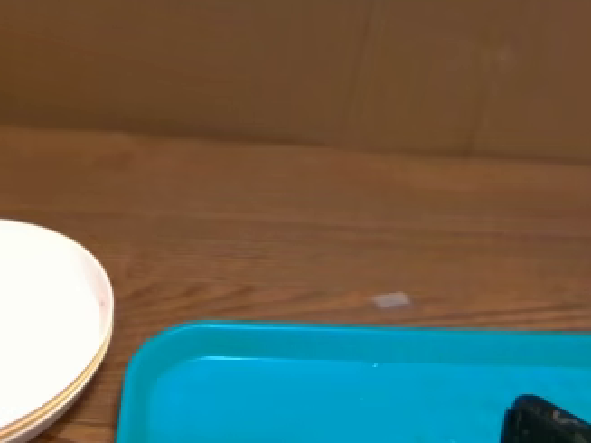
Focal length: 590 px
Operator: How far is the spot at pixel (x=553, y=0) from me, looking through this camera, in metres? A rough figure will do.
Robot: Roughly 0.58 metres.
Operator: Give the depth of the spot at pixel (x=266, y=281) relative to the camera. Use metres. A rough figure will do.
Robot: 0.40 metres from the camera.
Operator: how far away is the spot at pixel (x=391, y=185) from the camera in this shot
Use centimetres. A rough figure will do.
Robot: The depth is 56 centimetres.
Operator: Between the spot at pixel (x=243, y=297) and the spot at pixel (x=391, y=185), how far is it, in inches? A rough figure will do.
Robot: It comes to 9 inches.
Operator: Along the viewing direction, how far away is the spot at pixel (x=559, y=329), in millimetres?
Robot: The spot at pixel (x=559, y=329) sits about 410 millimetres away.
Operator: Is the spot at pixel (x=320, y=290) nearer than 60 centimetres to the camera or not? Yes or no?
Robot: Yes.
